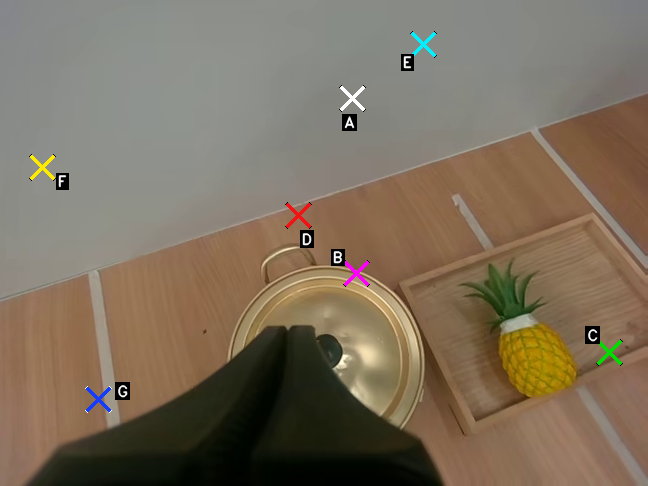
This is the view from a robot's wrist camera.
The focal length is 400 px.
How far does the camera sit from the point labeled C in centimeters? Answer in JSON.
{"result_cm": 40.8}
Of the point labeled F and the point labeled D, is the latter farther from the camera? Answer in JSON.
{"result": true}
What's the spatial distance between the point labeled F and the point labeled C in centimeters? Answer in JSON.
{"result_cm": 55.6}
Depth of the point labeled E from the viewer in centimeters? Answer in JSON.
{"result_cm": 33.9}
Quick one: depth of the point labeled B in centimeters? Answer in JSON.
{"result_cm": 38.0}
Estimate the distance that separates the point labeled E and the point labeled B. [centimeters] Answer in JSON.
{"result_cm": 21.4}
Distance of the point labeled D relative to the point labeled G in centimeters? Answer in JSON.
{"result_cm": 29.3}
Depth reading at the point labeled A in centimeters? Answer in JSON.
{"result_cm": 36.8}
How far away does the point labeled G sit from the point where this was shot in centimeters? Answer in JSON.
{"result_cm": 39.5}
